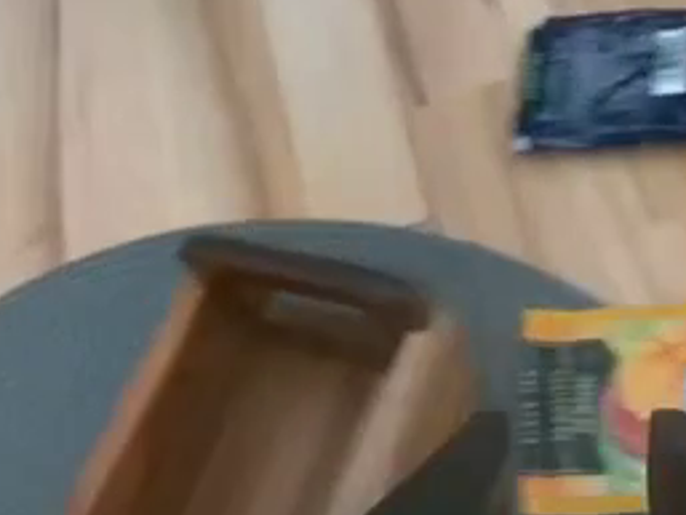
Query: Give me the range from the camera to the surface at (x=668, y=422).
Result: The z-distance from the camera to the surface at (x=668, y=422) is 3.8 inches.
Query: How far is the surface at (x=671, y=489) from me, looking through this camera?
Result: The surface at (x=671, y=489) has a depth from the camera of 3.5 inches.
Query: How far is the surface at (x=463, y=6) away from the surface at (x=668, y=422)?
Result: A straight line from the surface at (x=463, y=6) to the surface at (x=668, y=422) would be 11.2 inches long.
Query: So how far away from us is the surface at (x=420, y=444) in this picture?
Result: In camera coordinates, the surface at (x=420, y=444) has a depth of 8.6 inches.
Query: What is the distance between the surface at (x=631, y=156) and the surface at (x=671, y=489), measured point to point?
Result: Straight-line distance, the surface at (x=631, y=156) to the surface at (x=671, y=489): 8.7 inches.
